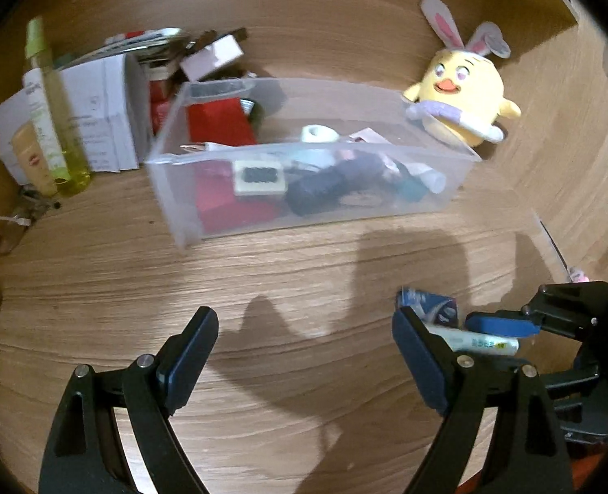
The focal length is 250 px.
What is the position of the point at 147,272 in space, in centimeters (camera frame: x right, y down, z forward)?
(-11.2, 1.9, 15.3)

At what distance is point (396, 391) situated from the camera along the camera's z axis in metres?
0.124

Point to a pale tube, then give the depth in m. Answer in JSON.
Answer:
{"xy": [481, 342], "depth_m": 0.117}

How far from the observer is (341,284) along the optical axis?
0.552 feet

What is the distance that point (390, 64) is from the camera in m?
0.332

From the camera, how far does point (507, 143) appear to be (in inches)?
11.94

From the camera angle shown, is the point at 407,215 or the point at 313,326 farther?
the point at 407,215

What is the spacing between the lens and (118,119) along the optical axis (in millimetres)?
168

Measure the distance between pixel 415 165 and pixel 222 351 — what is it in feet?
0.596

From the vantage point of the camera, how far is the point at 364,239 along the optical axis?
197 millimetres

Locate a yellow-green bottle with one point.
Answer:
(57,130)

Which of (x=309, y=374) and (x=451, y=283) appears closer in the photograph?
(x=309, y=374)

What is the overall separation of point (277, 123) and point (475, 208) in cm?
26.0

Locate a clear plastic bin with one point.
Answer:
(306,191)

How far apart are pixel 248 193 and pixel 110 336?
13.5 cm

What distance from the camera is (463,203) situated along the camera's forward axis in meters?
0.251

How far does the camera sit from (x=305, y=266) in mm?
174

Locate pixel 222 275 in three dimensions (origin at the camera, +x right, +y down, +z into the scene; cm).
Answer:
(-5.5, 1.9, 16.1)

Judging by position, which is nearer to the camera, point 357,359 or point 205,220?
point 357,359

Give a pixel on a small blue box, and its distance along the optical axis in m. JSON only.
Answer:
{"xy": [432, 305], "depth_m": 0.156}

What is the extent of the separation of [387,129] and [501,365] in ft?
0.996
